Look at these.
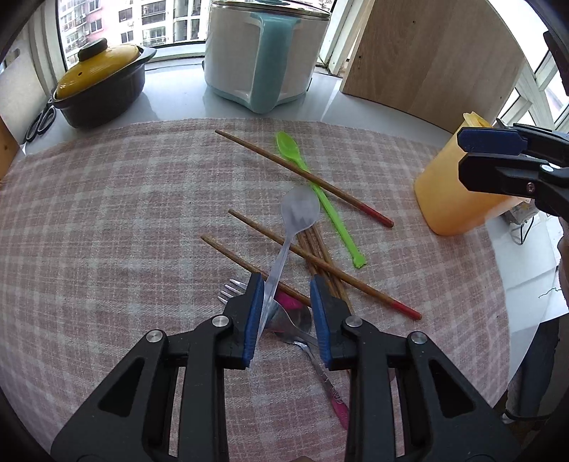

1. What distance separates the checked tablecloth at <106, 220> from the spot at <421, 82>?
about 573 millimeters
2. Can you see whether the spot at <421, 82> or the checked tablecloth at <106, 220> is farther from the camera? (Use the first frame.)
the spot at <421, 82>
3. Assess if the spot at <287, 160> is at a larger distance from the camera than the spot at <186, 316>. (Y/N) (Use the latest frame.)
Y
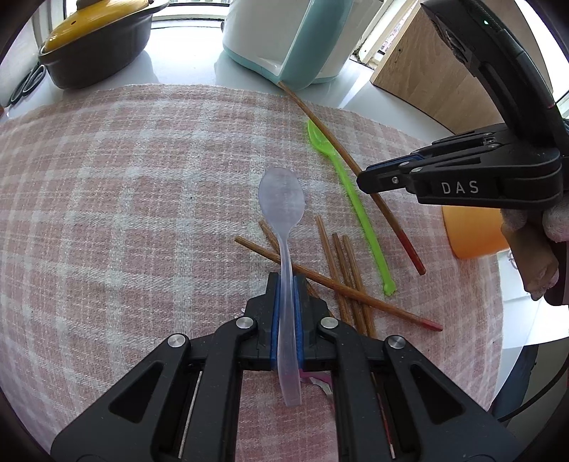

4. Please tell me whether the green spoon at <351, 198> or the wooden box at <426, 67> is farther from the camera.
the wooden box
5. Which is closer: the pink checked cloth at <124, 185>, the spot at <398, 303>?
the pink checked cloth at <124, 185>
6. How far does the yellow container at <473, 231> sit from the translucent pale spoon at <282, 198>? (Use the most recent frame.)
about 219 millimeters
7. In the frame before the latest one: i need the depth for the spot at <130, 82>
about 197 millimeters
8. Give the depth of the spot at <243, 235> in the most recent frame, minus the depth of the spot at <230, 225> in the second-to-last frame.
-48 millimeters
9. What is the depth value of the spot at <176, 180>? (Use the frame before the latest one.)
about 197 millimeters
